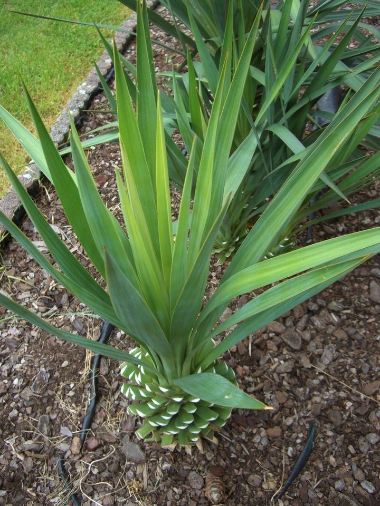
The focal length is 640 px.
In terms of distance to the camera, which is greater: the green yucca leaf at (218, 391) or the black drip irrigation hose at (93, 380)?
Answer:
the black drip irrigation hose
